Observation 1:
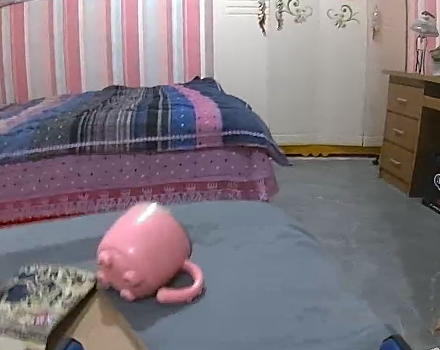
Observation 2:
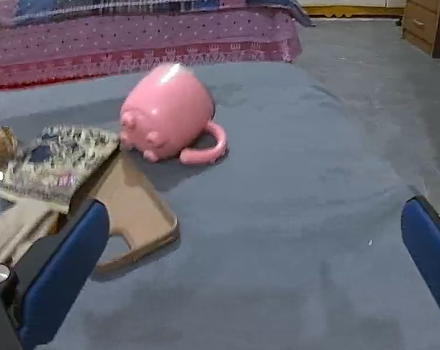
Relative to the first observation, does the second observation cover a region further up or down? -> Down.
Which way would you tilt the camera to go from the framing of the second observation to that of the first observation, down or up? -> Up.
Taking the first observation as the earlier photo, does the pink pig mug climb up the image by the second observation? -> Yes.
